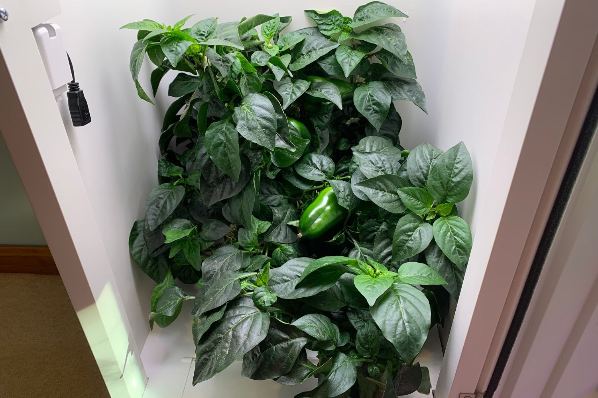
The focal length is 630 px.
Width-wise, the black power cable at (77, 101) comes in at 2cm.
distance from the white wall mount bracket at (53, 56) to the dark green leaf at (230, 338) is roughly 40cm
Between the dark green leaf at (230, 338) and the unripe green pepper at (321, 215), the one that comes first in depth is the dark green leaf.
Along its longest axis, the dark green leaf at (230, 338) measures 13cm.
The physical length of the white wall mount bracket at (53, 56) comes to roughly 9cm.
